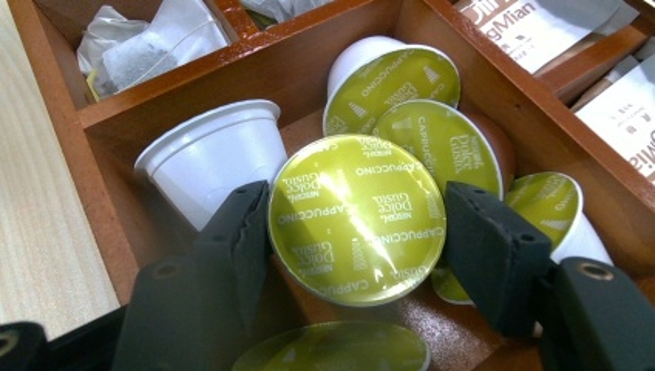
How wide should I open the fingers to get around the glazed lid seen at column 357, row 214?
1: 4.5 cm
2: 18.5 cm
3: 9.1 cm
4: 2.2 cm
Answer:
1
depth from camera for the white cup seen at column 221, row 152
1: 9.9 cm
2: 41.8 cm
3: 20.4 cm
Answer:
1
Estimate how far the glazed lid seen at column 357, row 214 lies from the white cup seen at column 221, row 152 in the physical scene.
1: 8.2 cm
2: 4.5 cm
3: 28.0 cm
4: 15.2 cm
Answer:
2
